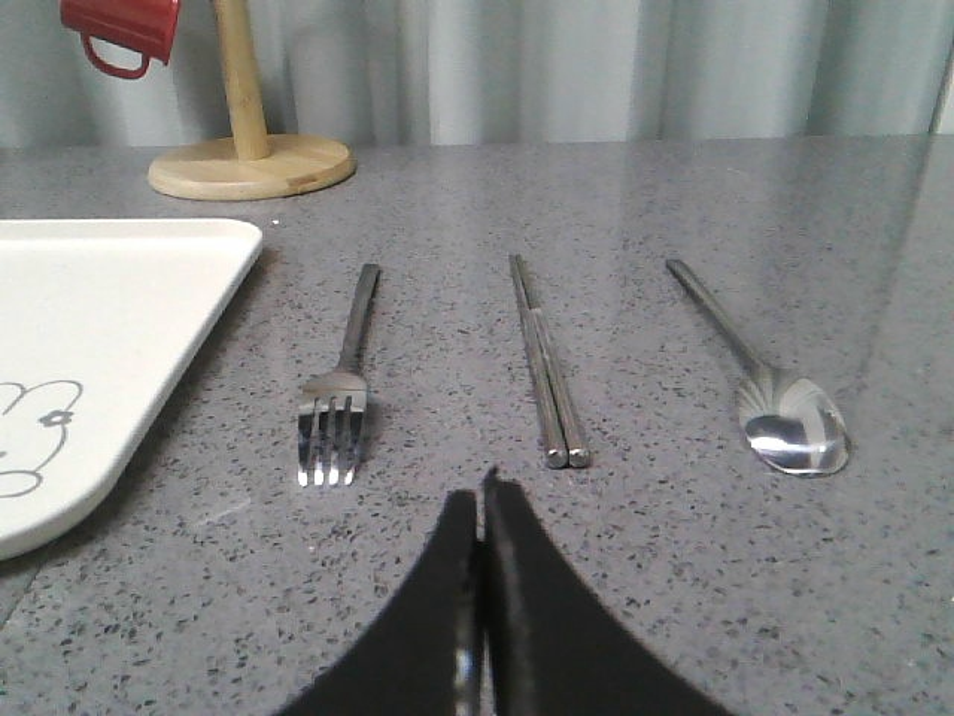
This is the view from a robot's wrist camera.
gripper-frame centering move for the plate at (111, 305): 18 centimeters to the left, 4 centimeters down
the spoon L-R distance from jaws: 11 centimeters to the right
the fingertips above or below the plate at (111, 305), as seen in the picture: below
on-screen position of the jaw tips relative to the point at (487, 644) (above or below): above
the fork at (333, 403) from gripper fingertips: 16 centimeters
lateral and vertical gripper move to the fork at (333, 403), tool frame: 5 centimeters to the left, 4 centimeters down
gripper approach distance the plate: 24 centimeters
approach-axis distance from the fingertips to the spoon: 13 centimeters
